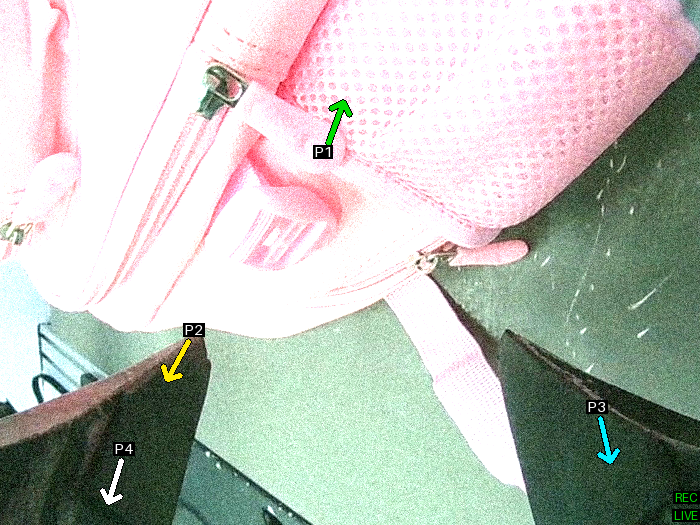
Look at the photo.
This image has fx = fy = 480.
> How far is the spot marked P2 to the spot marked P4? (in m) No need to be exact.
0.03m.
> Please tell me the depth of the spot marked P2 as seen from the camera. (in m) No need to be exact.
0.12m.
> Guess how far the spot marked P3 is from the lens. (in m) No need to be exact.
0.08m.
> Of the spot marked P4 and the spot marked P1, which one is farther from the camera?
The spot marked P1.
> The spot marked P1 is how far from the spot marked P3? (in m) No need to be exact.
0.10m.
